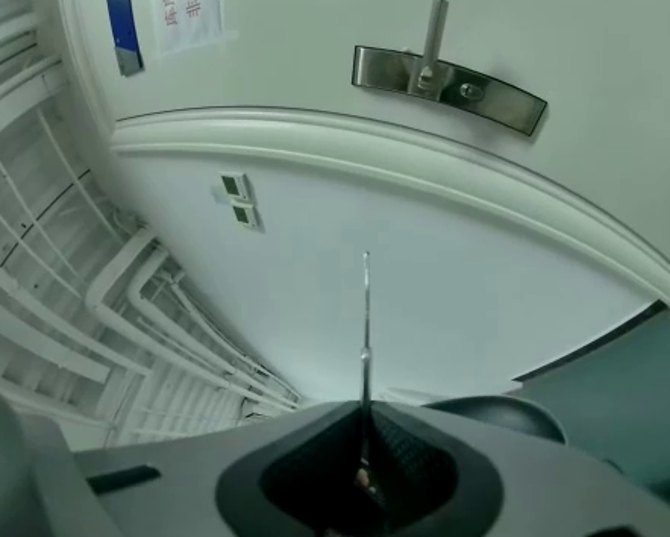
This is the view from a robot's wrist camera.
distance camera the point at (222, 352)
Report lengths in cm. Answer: 220.1
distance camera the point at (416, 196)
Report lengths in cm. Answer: 47.0
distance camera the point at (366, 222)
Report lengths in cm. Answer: 58.7
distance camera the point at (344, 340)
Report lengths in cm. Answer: 132.9
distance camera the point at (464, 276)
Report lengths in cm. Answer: 58.9
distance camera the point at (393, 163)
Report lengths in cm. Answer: 42.6
